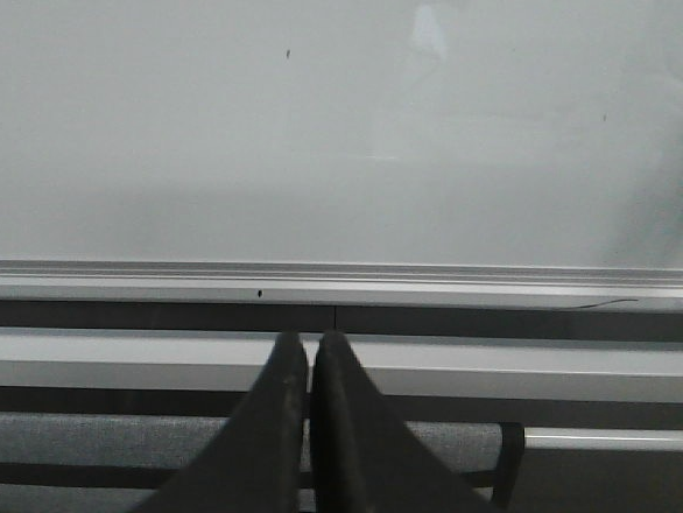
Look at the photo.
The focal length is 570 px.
1. Report the horizontal and vertical correction that brings the gripper in line with the grey padded bar located at (78, 436). (Unit: cm)
10.2 cm to the left / 11.4 cm down.
2. how much further forward from the gripper tips to the grey padded bar located at (78, 436)
(Unit: cm)
11.2 cm.
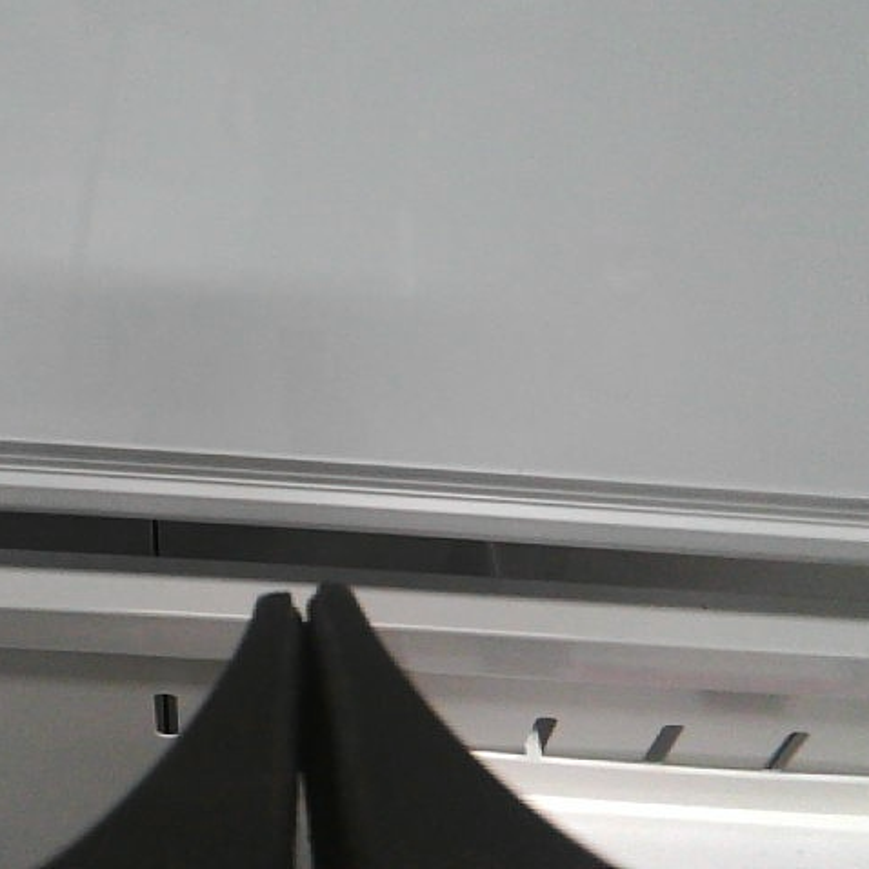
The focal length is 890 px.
3. how much further forward from the gripper tips to the rail located at (302, 484)
(Unit: cm)
10.7 cm.
